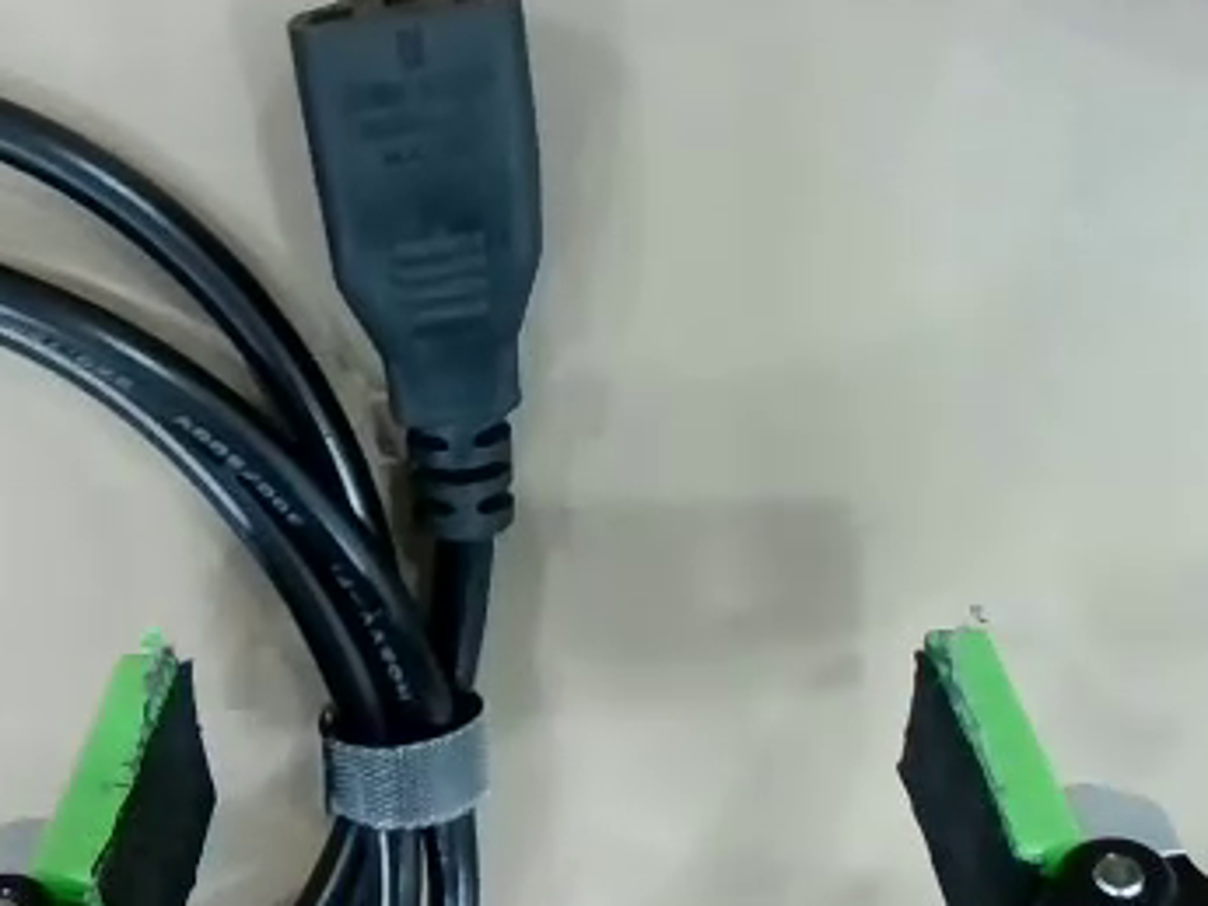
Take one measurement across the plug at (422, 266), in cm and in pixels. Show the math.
Real size ≈ 2.0 cm
Edge pixels: (337, 277), (538, 253)
Apparent size = sqrt((538 - 337)^2 + (277 - 253)^2) = 202 px
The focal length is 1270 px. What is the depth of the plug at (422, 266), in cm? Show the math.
Distance = focal length * real size / apparent size = 1270 * 2.0 / 202 = 12.6 cm
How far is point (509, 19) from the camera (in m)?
0.119
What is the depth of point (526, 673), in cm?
15.8
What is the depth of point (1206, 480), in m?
0.158
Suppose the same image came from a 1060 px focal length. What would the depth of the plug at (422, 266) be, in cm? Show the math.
Distance = focal length * real size / apparent size = 1060 * 2.0 / 202 = 10.5 cm
